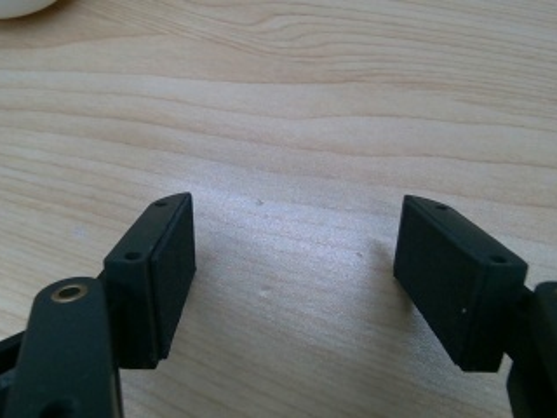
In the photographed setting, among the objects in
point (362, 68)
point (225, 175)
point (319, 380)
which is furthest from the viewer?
point (362, 68)

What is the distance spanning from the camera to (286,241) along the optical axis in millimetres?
112

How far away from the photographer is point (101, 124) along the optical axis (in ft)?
0.421

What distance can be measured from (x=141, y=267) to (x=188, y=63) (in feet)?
0.336

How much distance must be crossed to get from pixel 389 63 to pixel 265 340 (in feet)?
0.367

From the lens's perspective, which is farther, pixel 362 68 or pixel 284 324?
pixel 362 68

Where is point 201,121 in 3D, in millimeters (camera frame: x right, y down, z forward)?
(-27, -31, 130)

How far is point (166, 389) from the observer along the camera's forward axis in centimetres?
9.2

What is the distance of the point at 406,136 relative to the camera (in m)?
0.131

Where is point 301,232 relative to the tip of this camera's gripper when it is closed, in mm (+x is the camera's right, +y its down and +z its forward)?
(2, -2, 1)

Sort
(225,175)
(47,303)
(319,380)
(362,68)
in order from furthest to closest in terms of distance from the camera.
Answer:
(362,68) → (225,175) → (319,380) → (47,303)

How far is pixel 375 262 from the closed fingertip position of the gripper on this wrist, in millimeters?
24

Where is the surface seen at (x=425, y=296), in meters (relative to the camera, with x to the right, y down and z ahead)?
(0.032, 0.019, 0.084)

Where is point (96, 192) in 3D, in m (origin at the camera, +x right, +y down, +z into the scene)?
(-0.057, -0.005, 0.116)

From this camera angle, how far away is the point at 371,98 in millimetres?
138

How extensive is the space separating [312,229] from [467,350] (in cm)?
5.3

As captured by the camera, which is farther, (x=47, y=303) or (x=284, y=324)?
(x=284, y=324)

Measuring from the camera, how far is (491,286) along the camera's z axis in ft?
0.222

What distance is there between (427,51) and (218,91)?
0.084 meters

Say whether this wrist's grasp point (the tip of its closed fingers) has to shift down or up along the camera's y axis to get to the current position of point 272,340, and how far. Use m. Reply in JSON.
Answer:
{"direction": "down", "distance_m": 0.026}

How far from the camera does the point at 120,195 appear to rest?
0.116 metres

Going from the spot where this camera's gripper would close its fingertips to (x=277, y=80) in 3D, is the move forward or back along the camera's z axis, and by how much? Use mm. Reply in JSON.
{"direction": "forward", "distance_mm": 28}

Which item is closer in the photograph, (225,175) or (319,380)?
(319,380)

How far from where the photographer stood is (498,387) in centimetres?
9.6

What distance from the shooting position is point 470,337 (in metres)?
0.071

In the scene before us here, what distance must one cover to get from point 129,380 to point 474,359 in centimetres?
7.9

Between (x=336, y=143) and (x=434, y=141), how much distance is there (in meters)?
0.034
